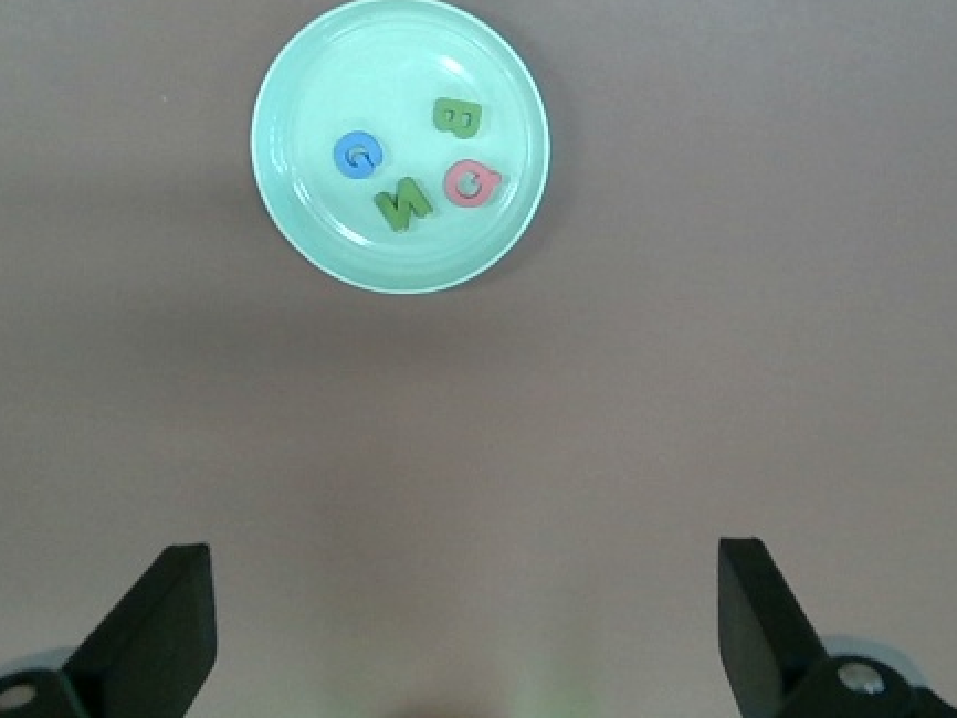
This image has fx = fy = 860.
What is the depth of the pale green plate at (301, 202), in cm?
56.2
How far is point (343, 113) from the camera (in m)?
0.58
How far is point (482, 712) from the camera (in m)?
0.68
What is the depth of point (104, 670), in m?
0.11
